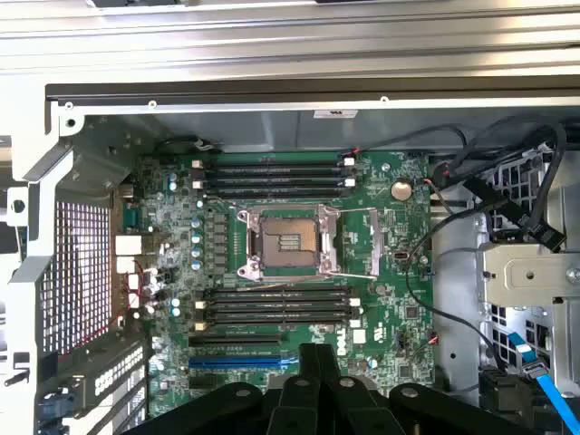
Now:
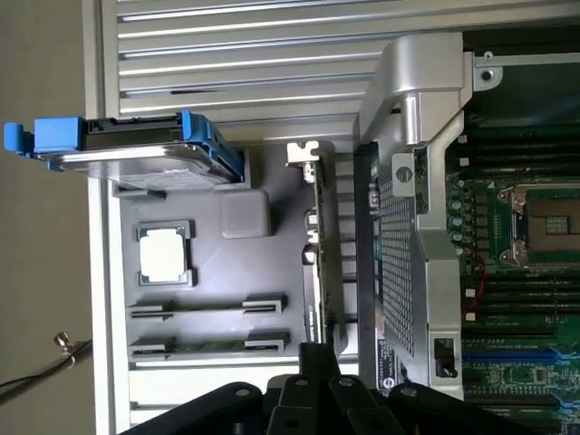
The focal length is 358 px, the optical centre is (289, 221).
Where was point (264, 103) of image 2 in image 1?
hidden
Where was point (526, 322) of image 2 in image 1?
[261, 330]
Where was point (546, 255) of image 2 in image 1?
[278, 269]
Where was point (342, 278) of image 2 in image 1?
hidden
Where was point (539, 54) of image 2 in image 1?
[112, 106]
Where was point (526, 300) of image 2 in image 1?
[261, 311]
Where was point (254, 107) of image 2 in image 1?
hidden
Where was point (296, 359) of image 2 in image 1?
hidden
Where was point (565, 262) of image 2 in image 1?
[295, 276]
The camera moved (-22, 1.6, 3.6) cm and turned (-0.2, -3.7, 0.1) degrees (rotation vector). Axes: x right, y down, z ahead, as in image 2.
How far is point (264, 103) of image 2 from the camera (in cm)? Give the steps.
Same point in image 1: hidden, so can't triangulate
Estimated depth ≈ 35.9 cm
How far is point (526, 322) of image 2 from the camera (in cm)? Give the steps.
Same point in image 1: (261, 330)
Lens distortion: small
Corrected for the turn = (261, 330) rotated by (0.2, 3.7, -0.1) degrees = (284, 328)
Parallax in x = 284 − 526 = -242 px
Pixels from centre = 284 − 289 = -5 px
Depth = (focal length × move right − pixels from centre × move ahead) ÷ parallax = (358 × (-22) − (-5) × 3.6) ÷ (-242) = (-7876 − (-18)) ÷ (-242) = -7858 ÷ (-242) = 32.5 cm
